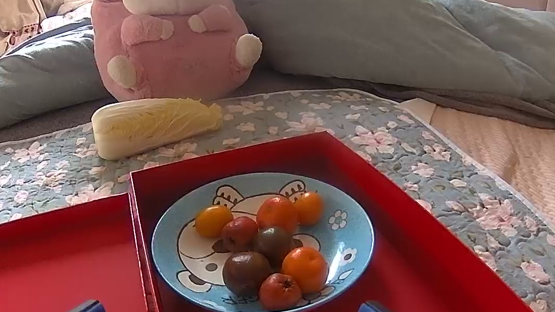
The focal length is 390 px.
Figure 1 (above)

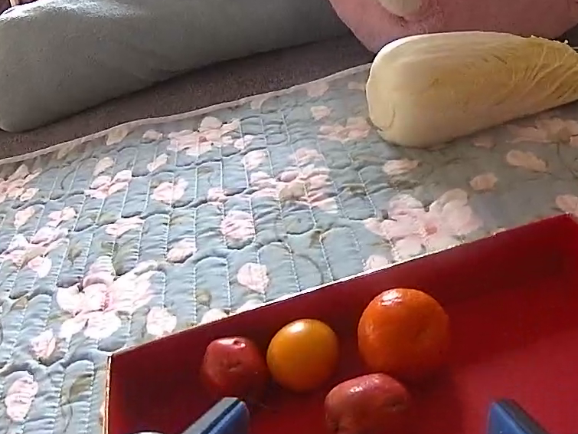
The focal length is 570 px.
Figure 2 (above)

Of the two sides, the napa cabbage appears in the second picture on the right.
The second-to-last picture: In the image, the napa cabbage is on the left.
